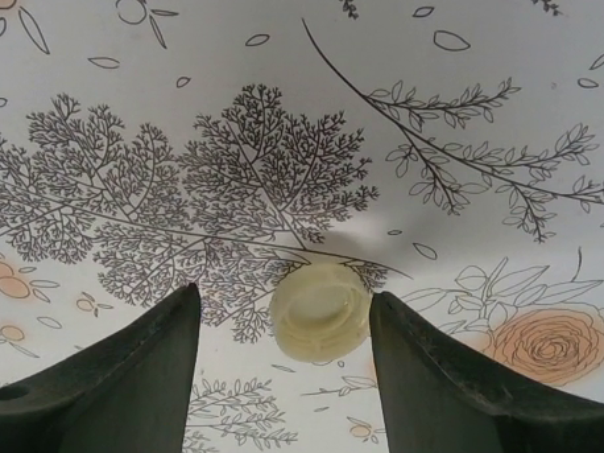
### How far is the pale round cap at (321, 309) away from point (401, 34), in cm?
8.4

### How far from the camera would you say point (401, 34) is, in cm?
11.8

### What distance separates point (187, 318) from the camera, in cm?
12.9

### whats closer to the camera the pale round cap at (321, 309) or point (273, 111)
point (273, 111)

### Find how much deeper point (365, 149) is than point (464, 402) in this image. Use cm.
6.4

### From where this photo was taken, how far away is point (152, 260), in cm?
16.1

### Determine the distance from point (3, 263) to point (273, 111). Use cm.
10.5

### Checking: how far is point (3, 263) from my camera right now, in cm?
16.5

